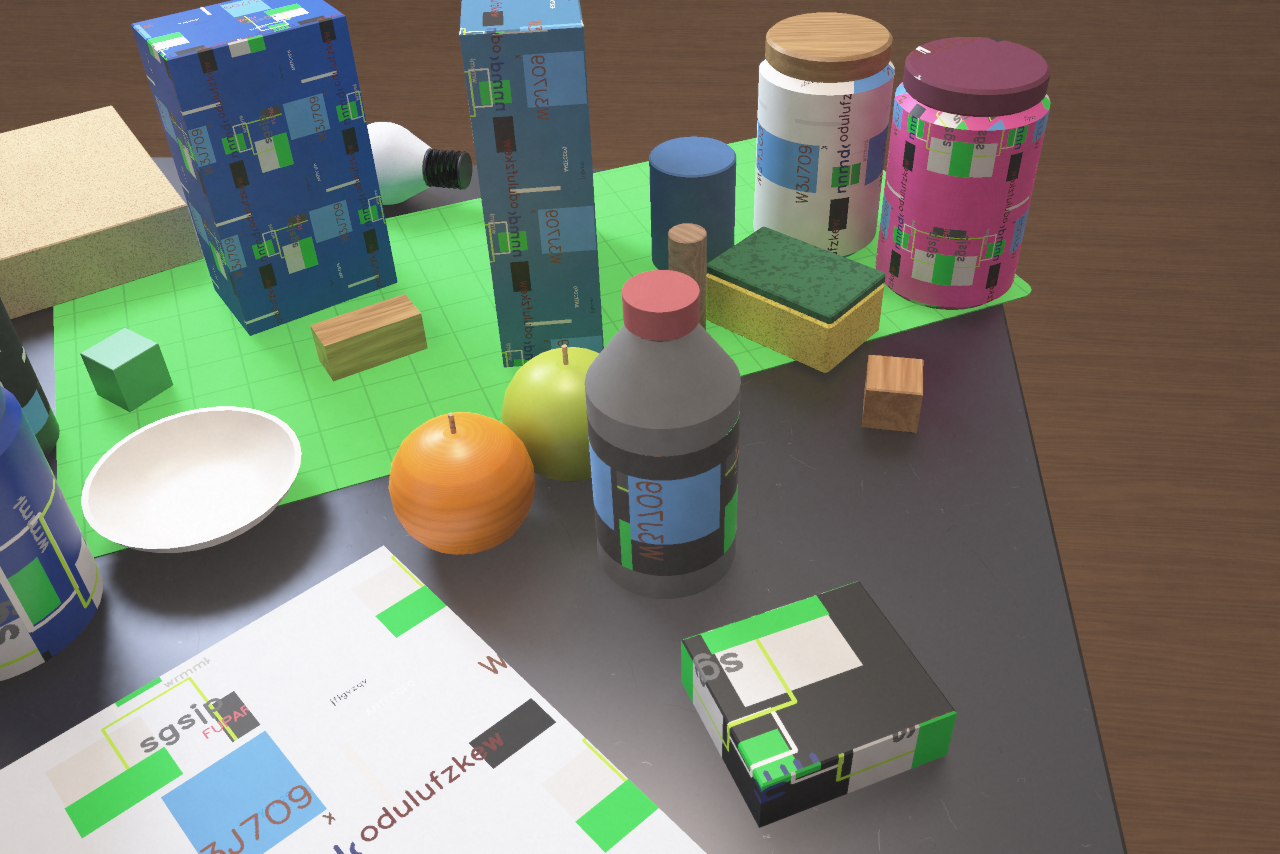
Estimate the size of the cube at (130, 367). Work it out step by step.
Real size ≈ 4.1 cm
Opposite edges: (95, 388), (160, 351)
Size in pixels = √((160 − 95)² + (388 − 351)²) = 75 px
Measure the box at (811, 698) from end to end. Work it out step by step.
Real size ≈ 8.5 cm
Opposite edges: (711, 737), (915, 658)
Size in pixels = √((915 − 711)² + (737 − 658)²) = 219 px
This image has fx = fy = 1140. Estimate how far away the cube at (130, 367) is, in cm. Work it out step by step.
Distance = focal length × real size / size in pixels = 1140 × 4.1 / 75 = 62.3 cm
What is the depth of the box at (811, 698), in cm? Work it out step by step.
Distance = focal length × real size / size in pixels = 1140 × 8.5 / 219 = 44.2 cm
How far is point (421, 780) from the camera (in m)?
0.440
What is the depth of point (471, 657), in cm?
48.5
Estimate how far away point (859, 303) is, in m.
0.624
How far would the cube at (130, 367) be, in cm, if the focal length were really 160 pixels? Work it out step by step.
Distance = focal length × real size / size in pixels = 160 × 4.1 / 75 = 8.7 cm
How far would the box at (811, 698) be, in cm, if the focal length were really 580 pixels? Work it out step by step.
Distance = focal length × real size / size in pixels = 580 × 8.5 / 219 = 22.5 cm
